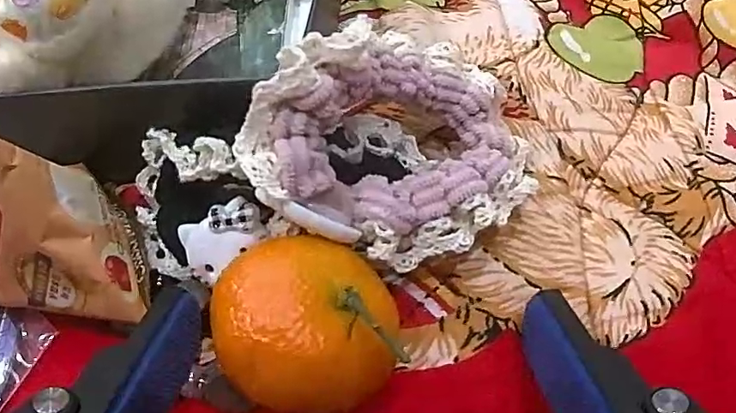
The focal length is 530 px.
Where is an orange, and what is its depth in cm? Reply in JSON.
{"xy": [305, 317], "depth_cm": 9.1}
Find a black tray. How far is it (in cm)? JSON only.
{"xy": [100, 124], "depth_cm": 12.7}
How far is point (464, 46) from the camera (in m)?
0.177
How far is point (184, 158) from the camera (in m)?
0.116
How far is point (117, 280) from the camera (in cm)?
10.6
